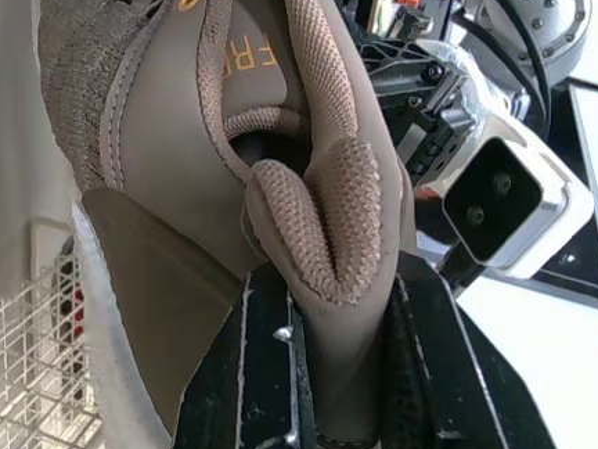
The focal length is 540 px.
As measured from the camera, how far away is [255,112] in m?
0.114

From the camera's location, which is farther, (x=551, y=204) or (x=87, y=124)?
(x=551, y=204)

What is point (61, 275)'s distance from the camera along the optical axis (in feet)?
0.972

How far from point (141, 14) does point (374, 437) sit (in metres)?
0.109

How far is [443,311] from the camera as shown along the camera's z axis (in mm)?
72

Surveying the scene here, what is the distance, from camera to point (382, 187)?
8.4 cm

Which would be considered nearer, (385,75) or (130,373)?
(130,373)

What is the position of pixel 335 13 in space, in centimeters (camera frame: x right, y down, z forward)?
(0.8, -4.4, 11.2)

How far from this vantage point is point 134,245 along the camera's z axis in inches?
4.39

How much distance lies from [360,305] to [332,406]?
0.64 inches

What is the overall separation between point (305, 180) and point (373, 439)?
0.042 m

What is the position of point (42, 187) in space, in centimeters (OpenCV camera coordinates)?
(-13.1, -1.9, 27.0)

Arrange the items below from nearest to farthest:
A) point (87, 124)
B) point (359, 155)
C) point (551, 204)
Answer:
point (359, 155) → point (87, 124) → point (551, 204)

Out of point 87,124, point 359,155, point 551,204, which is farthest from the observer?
point 551,204

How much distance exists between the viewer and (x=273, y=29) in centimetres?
11.6

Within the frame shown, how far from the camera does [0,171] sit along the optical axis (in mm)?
238

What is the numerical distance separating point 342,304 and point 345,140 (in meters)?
0.032

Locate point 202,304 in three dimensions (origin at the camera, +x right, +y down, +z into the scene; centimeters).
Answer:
(-1.8, 1.5, 10.0)

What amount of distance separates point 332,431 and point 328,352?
1.4cm

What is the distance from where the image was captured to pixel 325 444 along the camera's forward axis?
80 mm

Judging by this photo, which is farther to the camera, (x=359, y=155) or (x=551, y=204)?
(x=551, y=204)

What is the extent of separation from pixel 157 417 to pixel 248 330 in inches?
1.87

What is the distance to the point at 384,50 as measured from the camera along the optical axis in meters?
0.215
